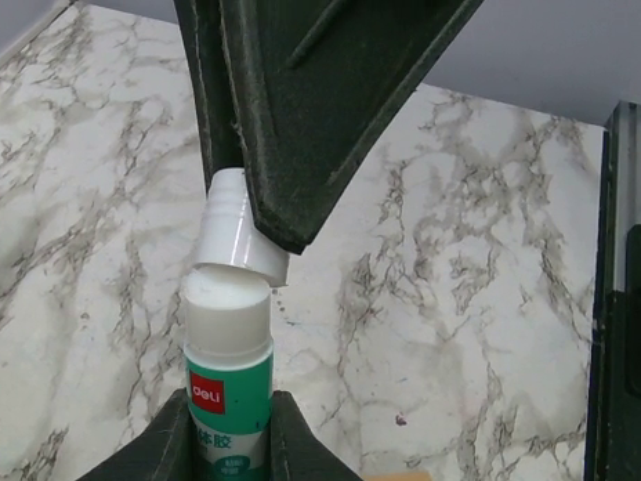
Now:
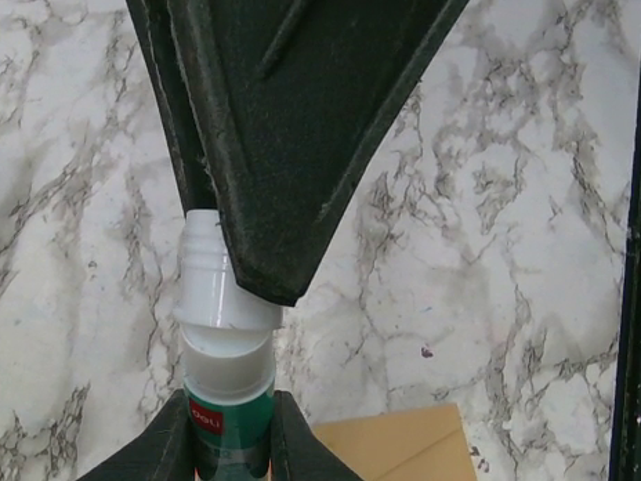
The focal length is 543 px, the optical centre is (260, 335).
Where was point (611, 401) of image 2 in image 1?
[580, 479]
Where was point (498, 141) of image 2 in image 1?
[473, 234]
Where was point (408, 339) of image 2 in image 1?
[383, 406]
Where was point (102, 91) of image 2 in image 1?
[114, 166]
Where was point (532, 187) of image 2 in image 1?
[504, 276]
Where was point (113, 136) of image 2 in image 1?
[119, 204]
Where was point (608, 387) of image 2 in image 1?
[577, 466]
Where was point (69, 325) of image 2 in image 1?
[55, 370]
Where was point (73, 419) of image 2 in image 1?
[47, 461]
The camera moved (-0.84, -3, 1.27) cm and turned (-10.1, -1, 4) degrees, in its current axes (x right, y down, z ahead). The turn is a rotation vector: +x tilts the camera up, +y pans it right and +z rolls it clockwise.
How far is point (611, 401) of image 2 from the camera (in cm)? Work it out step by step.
Same point in image 1: (580, 479)
Lens distortion: small
Without the rotation = (580, 479) rotated by (10.1, 1, -4) degrees = (590, 359)
Shift in y = 359 - 401 = -42 px
Pixels from centre = 359 - 335 = 24 px
Depth = (focal length × move down - pixels from centre × move ahead) / shift = (543 × (-3) - 24 × 1.27) / (-42) = (-1629 - 30.48) / (-42) = -1659.48 / (-42) = 39.5 cm
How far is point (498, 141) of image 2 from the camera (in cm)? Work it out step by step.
Same point in image 1: (473, 234)
Lens distortion: small
Without the rotation = (473, 234) rotated by (10.1, 1, -4) degrees = (484, 113)
Shift in y = 113 - 141 = -28 px
Pixels from centre = 113 - 335 = -222 px
Depth = (focal length × move down - pixels from centre × move ahead) / shift = (543 × (-3) - (-222) × 1.27) / (-28) = (-1629 - (-281.94)) / (-28) = -1347.06 / (-28) = 48.1 cm
